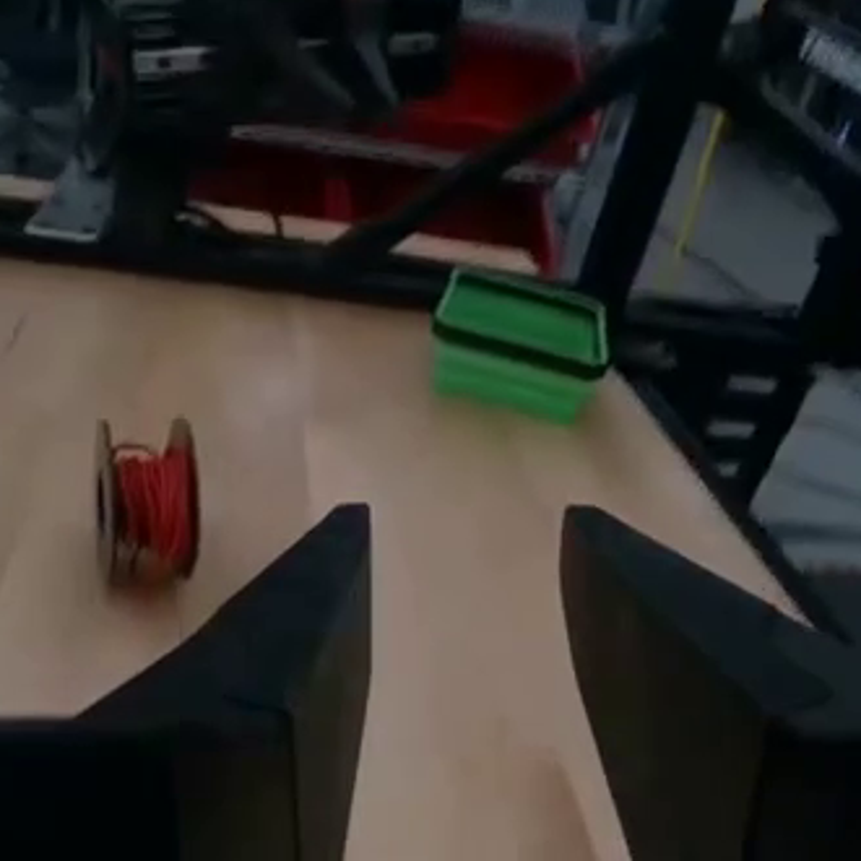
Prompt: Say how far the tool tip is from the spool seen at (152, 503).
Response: 24.1 centimetres.

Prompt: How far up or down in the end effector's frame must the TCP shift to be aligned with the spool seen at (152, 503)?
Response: Down: 9.4 centimetres.

